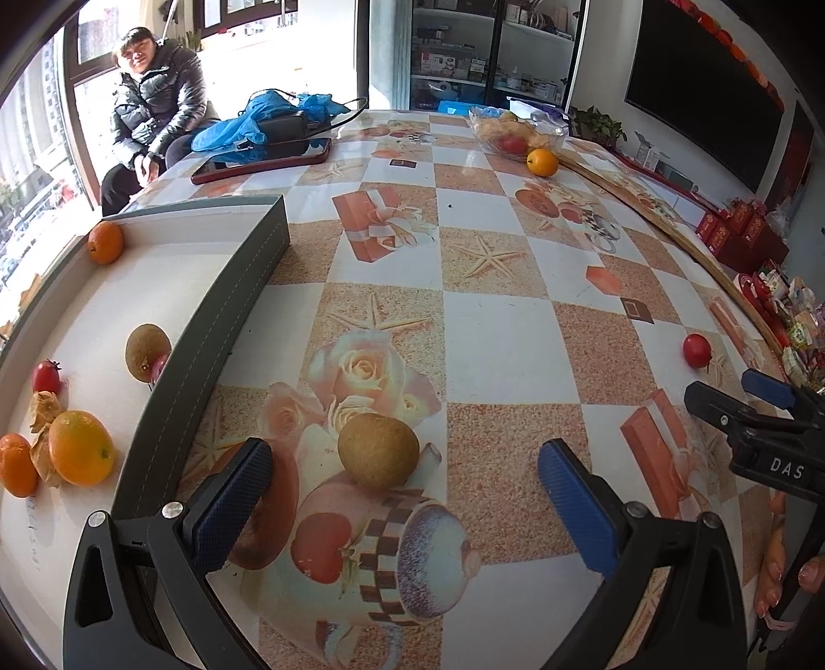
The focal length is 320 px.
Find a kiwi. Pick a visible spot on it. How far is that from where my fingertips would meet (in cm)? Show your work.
Where the fingertips would meet: pixel (404, 434), depth ~ 13.1 cm
Kiwi: pixel (379, 450), depth ~ 9.5 cm
Ahead = object depth - fingertip depth = 9.5 - 13.1 = -3.6 cm
Right of the fingertips ~ -0.8 cm
Down from the fingertips ~ -0.4 cm
Distance = sqrt(ahead**2 + right**2 + down**2) = sqrt((-3.6)**2 + (-0.8)**2 + (-0.4)**2) = 3.7 cm
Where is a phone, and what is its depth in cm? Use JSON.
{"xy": [302, 152], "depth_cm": 27.9}
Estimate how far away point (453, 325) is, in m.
0.153
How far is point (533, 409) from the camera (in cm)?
12.8
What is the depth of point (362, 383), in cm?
13.1
